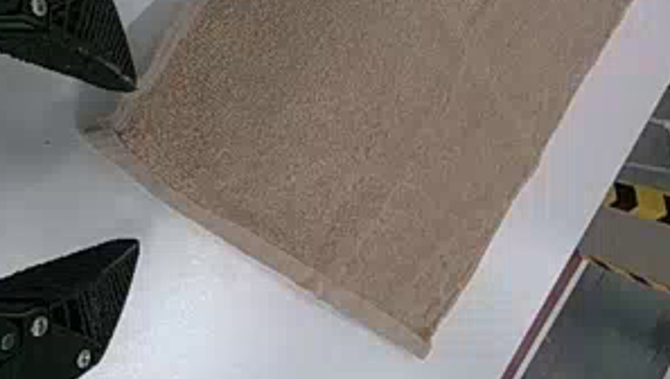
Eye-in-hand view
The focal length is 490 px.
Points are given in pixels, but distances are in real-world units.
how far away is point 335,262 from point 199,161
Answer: 122 mm
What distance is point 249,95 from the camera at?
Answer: 240 mm
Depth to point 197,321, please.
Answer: 264 mm
